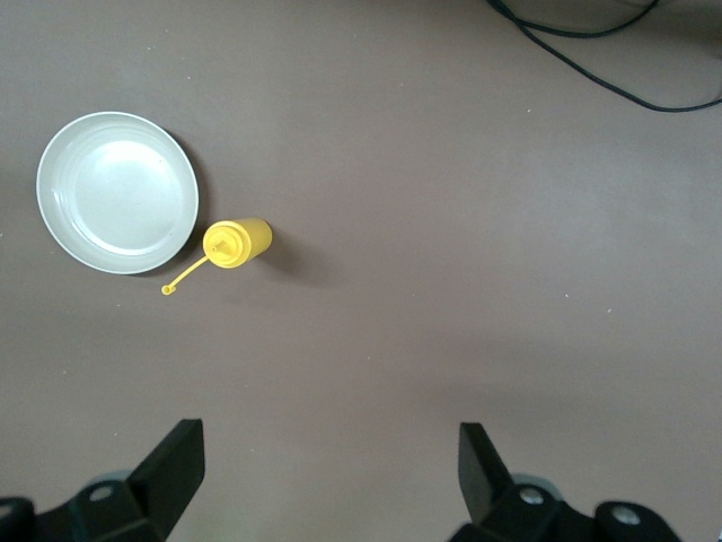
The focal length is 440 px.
The spot at pixel 421,225 — depth?
1. 57.3 cm 2. 35.6 cm
1
how far away is the spot at pixel 379,128 from the camera in this shot
1. 55.4 cm 2. 108.8 cm
1
Along the viewing direction, how far away is the spot at pixel 645,53?
1. 203.6 cm 2. 105.6 cm 3. 54.7 cm
3
Could you estimate how far the spot at pixel 253,473 is from the camera?
1. 62.0 cm 2. 14.7 cm 3. 127.6 cm 4. 30.2 cm
1
how far the spot at pixel 32,271 from the spot at pixel 645,53
1. 84.3 cm 2. 21.1 cm 3. 168.5 cm 4. 42.2 cm
1
Along the viewing direction, how far away is the spot at pixel 32,271?
1. 34.9 cm 2. 21.2 cm 3. 57.3 cm
3
